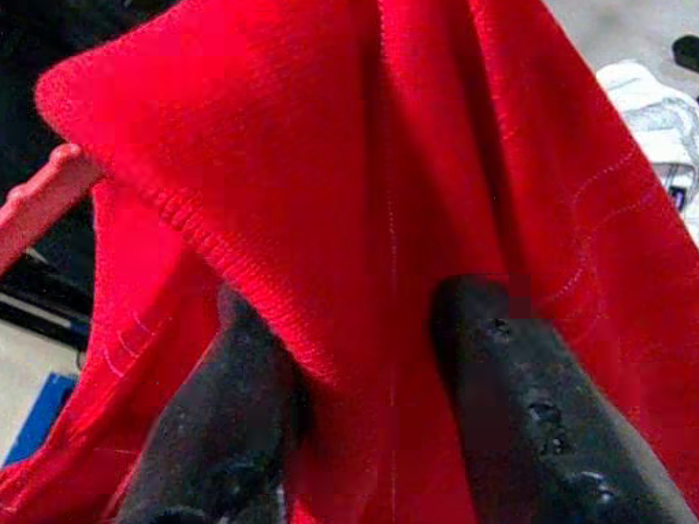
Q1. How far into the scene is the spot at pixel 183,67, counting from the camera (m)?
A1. about 0.065 metres

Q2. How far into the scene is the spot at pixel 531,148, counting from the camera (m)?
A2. about 0.094 metres

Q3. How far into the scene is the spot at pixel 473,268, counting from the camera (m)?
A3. about 0.101 metres

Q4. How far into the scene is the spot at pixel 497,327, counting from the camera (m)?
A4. about 0.080 metres

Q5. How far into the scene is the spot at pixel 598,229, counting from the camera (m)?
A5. about 0.107 metres

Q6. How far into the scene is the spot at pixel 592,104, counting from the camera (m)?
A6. about 0.097 metres

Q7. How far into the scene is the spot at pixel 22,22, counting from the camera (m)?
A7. about 0.505 metres

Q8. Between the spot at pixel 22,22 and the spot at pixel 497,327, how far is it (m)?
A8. about 0.587 metres

